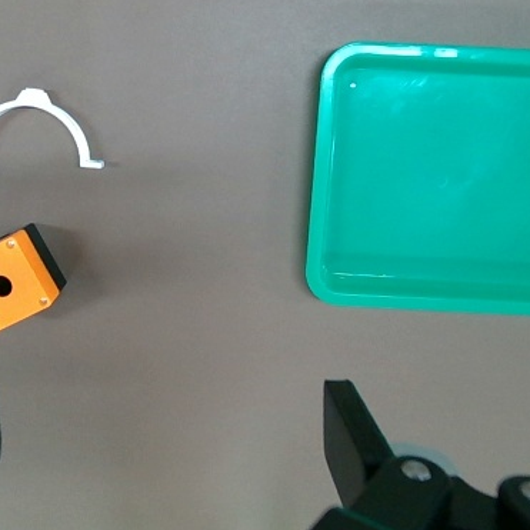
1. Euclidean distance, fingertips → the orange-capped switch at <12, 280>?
Approximately 40.6 cm.
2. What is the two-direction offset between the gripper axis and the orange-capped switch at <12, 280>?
16.5 cm to the left and 6.9 cm down.
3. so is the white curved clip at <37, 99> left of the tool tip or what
Yes.
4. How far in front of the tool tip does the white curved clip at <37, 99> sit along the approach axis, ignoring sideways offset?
Approximately 40.5 cm.
